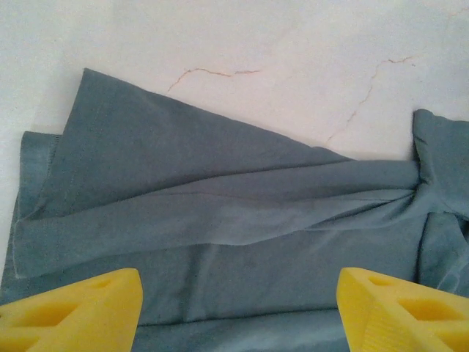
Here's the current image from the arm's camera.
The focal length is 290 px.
What is the depth gap between the gripper fingertips and the shirt at (220,213), along the approach direction only? Tell me briefly. -> Around 12.5 cm forward.
left or right of the jaws: the shirt at (220,213)
Tell me briefly. -> Left.
